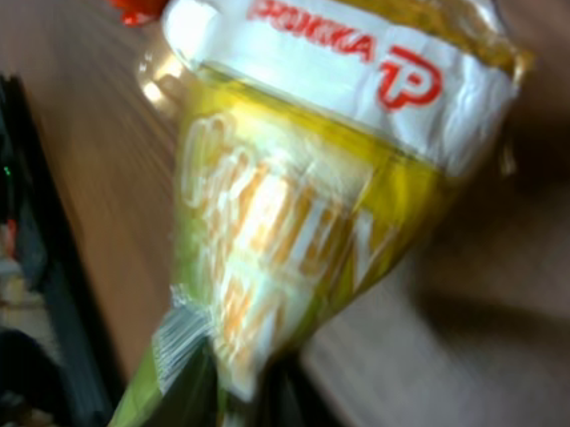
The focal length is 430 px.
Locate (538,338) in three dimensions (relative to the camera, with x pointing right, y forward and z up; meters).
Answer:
(0.075, 0.137, -0.037)

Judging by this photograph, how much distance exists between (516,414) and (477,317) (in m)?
0.030

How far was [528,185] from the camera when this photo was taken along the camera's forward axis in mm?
138

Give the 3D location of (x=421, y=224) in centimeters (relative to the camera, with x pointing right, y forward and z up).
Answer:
(2.7, 9.1, -0.2)

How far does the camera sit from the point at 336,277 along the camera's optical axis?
8.4 cm

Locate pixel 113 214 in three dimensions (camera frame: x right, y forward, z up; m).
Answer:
(-0.128, 0.313, -0.001)

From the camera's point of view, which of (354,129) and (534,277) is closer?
(354,129)

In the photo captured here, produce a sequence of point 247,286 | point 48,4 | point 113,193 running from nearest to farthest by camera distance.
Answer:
point 247,286 → point 113,193 → point 48,4

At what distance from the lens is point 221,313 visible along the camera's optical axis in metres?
0.081

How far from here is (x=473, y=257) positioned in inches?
5.85

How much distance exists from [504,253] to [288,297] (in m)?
0.092

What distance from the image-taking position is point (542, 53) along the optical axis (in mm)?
134

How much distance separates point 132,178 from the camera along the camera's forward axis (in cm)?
29.4

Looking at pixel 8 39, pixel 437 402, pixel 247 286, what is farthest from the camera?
pixel 8 39

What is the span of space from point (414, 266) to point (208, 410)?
0.369 feet

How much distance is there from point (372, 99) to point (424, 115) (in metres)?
0.011

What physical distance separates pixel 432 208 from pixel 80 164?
333mm

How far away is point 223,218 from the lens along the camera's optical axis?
0.285 ft

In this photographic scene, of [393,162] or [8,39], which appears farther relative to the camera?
[8,39]

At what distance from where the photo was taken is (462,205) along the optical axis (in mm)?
150

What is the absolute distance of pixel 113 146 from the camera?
1.020 feet

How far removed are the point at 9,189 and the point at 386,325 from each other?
36.0 cm

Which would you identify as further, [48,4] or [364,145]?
[48,4]
